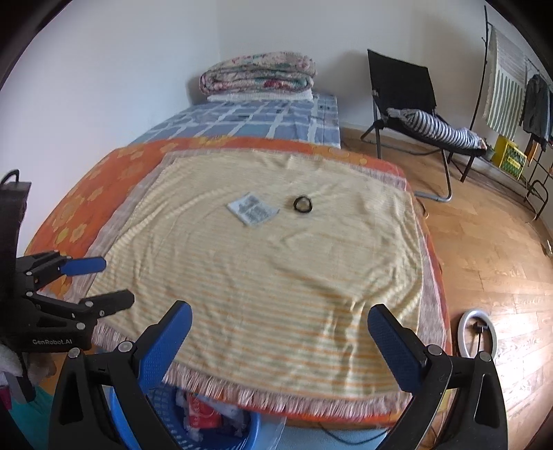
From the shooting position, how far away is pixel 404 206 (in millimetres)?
401

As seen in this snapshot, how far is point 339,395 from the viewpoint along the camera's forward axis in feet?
0.611

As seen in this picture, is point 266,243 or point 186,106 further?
point 186,106

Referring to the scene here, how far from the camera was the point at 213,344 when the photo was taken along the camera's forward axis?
225 millimetres

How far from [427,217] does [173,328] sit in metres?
1.105

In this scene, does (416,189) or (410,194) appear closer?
(410,194)

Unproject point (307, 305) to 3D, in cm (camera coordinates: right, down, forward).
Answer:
(3.7, 8.2, 25.9)

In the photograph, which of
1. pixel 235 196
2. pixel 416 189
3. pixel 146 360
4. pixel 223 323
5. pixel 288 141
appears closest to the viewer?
pixel 146 360

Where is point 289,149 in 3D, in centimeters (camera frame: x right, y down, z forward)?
(3.1, -25.6, 56.1)

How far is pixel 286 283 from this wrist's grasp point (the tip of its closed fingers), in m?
0.153

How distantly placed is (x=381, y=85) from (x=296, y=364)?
160.8 centimetres

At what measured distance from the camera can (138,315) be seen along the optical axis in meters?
0.239

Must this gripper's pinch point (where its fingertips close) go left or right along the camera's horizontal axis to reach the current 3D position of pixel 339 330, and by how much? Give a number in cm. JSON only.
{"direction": "right", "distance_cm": 7.5}

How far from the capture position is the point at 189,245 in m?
0.318

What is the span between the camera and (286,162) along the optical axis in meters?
0.475

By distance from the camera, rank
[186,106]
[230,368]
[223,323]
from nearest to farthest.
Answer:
[230,368]
[223,323]
[186,106]

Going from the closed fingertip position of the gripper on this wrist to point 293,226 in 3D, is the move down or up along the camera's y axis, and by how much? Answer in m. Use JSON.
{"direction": "up", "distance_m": 0.059}

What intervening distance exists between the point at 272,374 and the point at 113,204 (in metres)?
0.528

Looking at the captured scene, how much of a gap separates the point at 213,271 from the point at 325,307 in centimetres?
16.0

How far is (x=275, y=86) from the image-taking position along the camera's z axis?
3.490 feet

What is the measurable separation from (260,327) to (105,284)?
270 millimetres

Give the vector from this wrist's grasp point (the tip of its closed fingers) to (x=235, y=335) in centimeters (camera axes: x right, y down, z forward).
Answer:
(-5.3, 7.7, 10.6)

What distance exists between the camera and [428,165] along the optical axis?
1.241 meters

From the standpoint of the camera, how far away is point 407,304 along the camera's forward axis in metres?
0.252

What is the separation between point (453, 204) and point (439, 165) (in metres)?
0.564

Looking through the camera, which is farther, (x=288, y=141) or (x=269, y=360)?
(x=288, y=141)

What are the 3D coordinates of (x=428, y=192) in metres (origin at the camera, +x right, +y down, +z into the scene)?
(0.880, -0.282, 1.001)
